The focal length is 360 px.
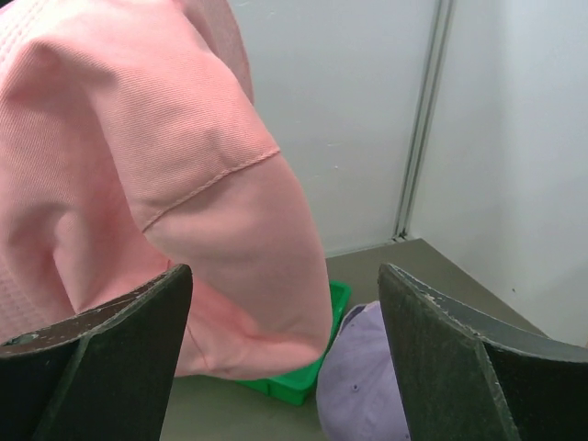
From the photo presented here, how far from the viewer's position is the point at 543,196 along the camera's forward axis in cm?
63.8

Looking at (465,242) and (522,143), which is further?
(465,242)

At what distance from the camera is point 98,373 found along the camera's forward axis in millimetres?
76

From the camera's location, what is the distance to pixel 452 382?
83mm

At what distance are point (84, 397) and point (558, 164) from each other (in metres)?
0.740

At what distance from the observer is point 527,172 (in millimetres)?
658

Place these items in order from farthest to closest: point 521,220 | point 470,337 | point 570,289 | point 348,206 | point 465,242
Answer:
point 348,206, point 465,242, point 521,220, point 570,289, point 470,337

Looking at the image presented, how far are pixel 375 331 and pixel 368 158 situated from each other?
61.0cm

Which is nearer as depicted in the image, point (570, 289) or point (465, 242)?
point (570, 289)

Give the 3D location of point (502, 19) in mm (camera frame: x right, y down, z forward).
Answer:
(382, -374, 652)

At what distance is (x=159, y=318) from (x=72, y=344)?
42 mm

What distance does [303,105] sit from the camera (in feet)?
2.483

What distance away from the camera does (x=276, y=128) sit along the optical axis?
2.494ft

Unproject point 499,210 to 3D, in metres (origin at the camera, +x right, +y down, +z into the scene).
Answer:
(0.417, -0.026, 0.726)

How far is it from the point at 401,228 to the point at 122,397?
98.3 cm

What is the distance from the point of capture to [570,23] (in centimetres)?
55.4

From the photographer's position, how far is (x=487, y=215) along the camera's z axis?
0.756 meters
